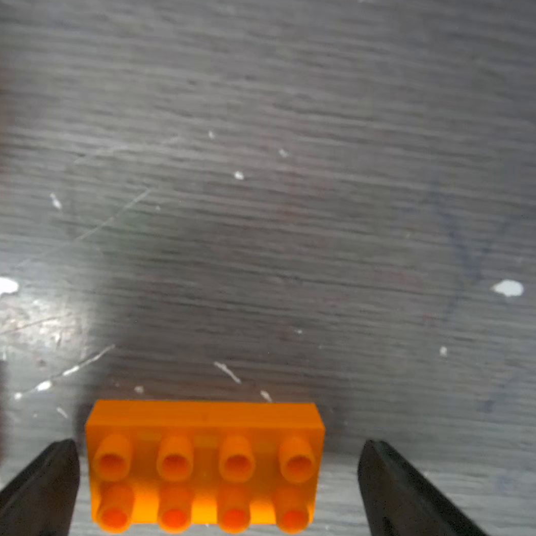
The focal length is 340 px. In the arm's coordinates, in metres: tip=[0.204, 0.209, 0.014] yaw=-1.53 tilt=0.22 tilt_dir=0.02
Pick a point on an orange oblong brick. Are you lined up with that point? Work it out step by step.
Orange oblong brick: at (204, 466)
Spot straight below the gripper: (230, 456)
Error right in the image ≈ -0.007 m
Error up in the image ≈ 0.002 m
Image right, in the arm's axes = (cos(yaw), sin(yaw)) = (cos(-1.53), sin(-1.53)) = (0.041, -0.999)
Image up, in the arm's axes = (-sin(yaw), cos(yaw)) = (0.999, 0.041)
Move = error right · image right + error up · image up = -0.007 · (0.041, -0.999) + 0.002 · (0.999, 0.041) = (0.002, 0.007) m
Goal = tip + move = (0.204, 0.209) + (0.002, 0.007) = (0.206, 0.216) m
Distance to move = √(0.002² + 0.007²) = 0.007 m
Lined up (within 0.02 m)? 0.007 < 0.02, so yes
